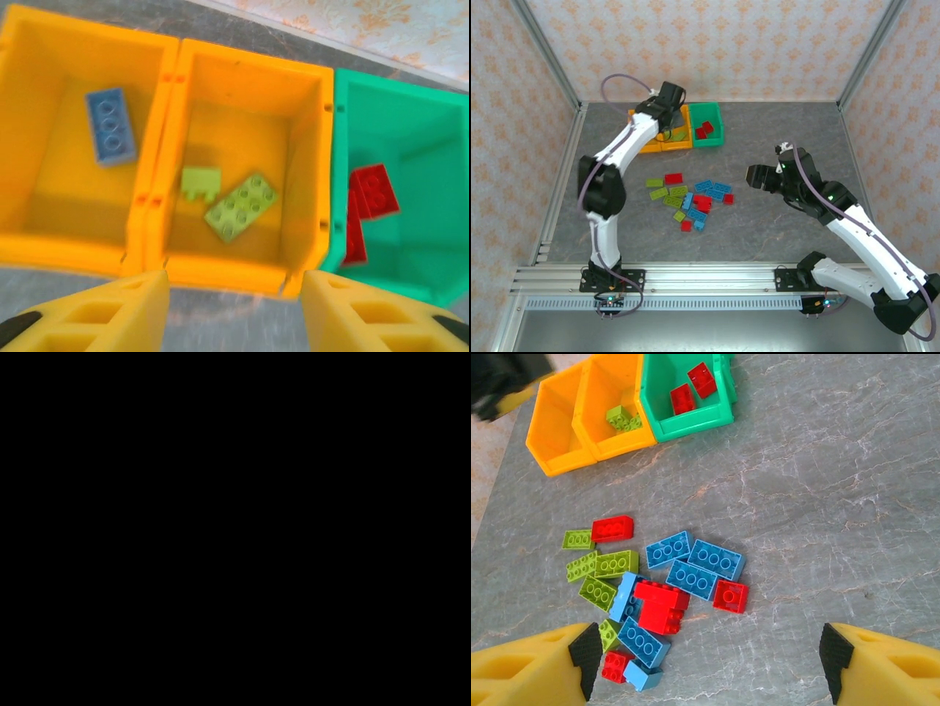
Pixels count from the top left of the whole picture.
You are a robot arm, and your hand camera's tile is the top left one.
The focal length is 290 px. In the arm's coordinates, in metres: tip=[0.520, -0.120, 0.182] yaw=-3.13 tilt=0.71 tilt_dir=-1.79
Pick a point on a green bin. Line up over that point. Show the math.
Green bin: pixel (440, 147)
Going straight down, the gripper lands at: (206, 264)
Error right in the picture ≈ 0.203 m
Error up in the picture ≈ 0.094 m
Picture right, in the arm's axes = (cos(yaw), sin(yaw)) = (cos(-3.13), sin(-3.13)) = (-1.000, -0.012)
Picture up, in the arm's axes = (-sin(yaw), cos(yaw)) = (0.012, -1.000)
Move = error right · picture right + error up · picture up = 0.203 · (-1.000, -0.012) + 0.094 · (0.012, -1.000) = (-0.202, -0.096) m
Target = tip + move = (0.520, -0.120) + (-0.202, -0.096) = (0.318, -0.216) m
Length of the move = √((-0.202)² + (-0.096)²) = 0.224 m
Lined up to begin with (within 0.02 m)? 0.224 ≥ 0.02, so no
